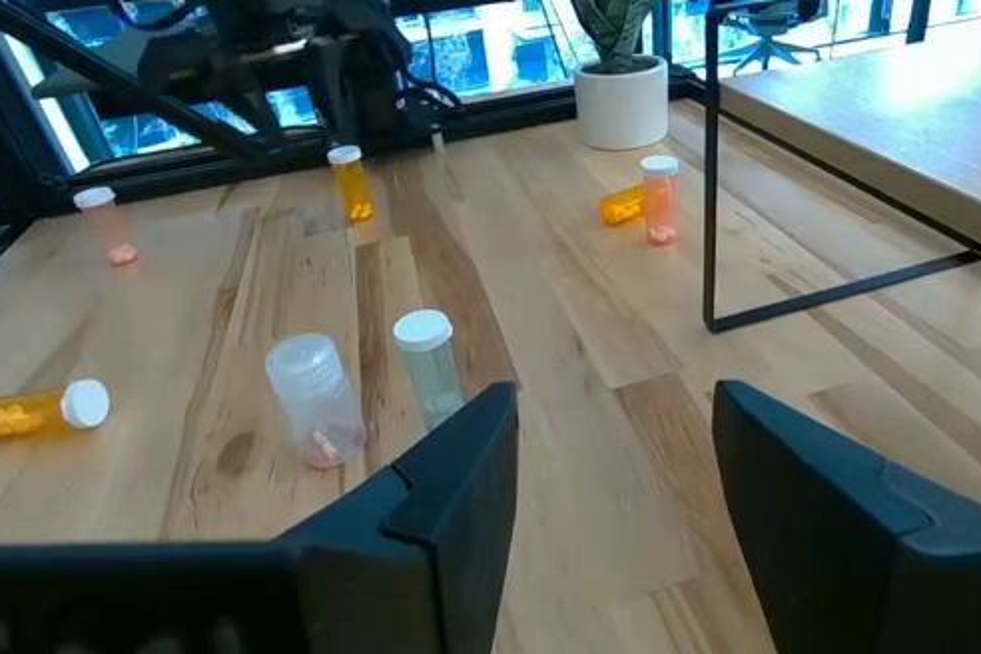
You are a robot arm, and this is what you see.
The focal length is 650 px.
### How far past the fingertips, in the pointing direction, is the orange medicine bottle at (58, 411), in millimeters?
The orange medicine bottle at (58, 411): 217 mm.

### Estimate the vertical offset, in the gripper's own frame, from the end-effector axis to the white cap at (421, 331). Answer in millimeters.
You'd move 71 mm down.

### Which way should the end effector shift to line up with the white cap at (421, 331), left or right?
That's left.

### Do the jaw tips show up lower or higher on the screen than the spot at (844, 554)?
In the picture, the jaw tips appear higher than the spot at (844, 554).

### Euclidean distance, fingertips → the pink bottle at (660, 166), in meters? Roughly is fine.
0.37 m from the fingertips.

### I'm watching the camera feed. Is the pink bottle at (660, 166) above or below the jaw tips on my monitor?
The pink bottle at (660, 166) appears above the jaw tips in the image.

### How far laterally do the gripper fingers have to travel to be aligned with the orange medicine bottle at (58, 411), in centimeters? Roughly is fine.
Maybe 30 cm to the left.

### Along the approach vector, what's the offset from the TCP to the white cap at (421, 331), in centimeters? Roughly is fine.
Roughly 19 cm ahead of the tips.

